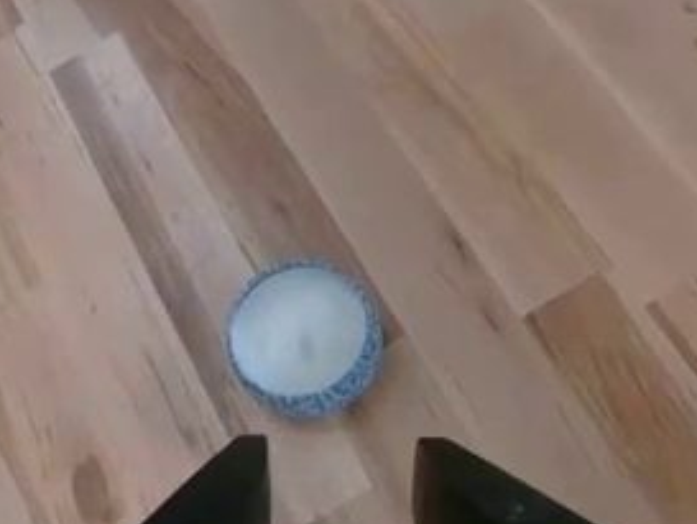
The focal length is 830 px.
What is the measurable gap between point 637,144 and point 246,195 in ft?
0.579

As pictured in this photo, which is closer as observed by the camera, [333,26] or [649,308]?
[649,308]

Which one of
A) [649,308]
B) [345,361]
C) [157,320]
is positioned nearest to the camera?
[345,361]

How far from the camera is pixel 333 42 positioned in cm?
42.5

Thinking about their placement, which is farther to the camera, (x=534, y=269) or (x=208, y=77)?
(x=208, y=77)

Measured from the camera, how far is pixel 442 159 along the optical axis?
39.0 cm

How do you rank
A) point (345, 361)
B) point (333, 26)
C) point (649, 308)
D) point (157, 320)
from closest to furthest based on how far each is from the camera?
point (345, 361) → point (649, 308) → point (157, 320) → point (333, 26)

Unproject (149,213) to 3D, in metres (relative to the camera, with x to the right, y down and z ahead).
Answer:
(-0.098, -0.024, 0.402)

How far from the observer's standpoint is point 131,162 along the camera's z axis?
416 millimetres

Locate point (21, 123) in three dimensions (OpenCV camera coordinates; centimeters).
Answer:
(-17.5, -7.4, 43.6)

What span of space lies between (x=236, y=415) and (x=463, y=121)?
171mm

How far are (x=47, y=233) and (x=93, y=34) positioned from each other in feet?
0.392

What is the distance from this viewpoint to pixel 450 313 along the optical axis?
1.180 ft

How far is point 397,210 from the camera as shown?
0.383 m

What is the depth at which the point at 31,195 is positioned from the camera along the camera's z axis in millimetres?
417

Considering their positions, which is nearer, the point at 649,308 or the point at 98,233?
the point at 649,308

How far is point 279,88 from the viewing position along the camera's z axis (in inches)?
16.49

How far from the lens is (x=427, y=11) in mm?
424

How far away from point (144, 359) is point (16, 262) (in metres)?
0.091

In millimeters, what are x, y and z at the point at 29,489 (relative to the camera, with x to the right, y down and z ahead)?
(-144, 102, 355)

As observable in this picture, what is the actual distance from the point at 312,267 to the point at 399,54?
13.2 centimetres

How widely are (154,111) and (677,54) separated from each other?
24.9cm

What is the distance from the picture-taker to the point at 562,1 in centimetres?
41.3
